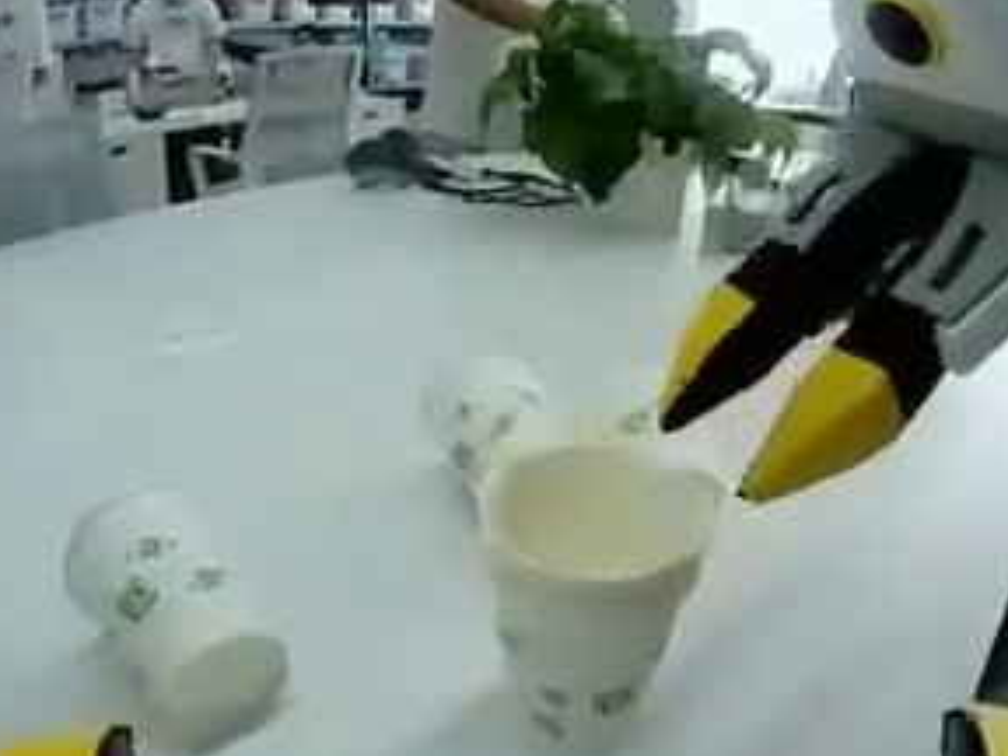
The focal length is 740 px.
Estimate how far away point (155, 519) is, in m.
0.259
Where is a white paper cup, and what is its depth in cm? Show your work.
Pixel: (491, 411)
Edges: (435, 446), (539, 381)
Span in the image = sqrt((539 - 435)^2 + (446 - 381)^2) = 123 px
True span: about 6.5 cm
Depth = focal length * true span / span in the image = 740 * 6.5 / 123 = 39.1 cm
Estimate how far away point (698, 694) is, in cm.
27.7
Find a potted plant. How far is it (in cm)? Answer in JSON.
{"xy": [631, 113], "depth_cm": 83.3}
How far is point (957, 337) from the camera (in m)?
0.177
